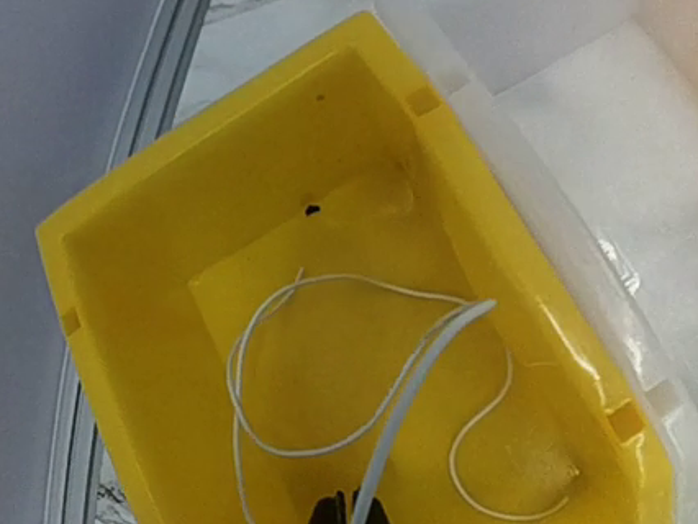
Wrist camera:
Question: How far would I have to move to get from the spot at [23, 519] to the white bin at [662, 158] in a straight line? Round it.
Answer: approximately 14 in

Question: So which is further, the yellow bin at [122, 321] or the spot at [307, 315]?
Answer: the spot at [307, 315]

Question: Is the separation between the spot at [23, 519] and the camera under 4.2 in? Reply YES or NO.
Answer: NO

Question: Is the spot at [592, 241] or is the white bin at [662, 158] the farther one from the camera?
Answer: the white bin at [662, 158]

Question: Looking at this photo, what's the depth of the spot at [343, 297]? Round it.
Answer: approximately 8 in

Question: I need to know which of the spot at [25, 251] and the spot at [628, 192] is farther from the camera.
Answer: the spot at [25, 251]

